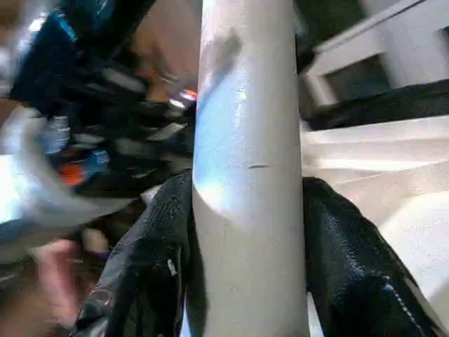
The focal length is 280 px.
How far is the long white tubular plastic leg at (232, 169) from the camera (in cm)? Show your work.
Actual size ~ 3.6 cm
Opposite edges: (193, 171), (300, 166)
Size in the image = sqrt((300 - 193)**2 + (171 - 166)**2) = 107 px
Distance from the camera = focal length * actual size / size in the image = 280 * 3.6 / 107 = 9.4 cm
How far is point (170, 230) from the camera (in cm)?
7.5
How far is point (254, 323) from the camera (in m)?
0.076
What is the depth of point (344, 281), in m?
0.067
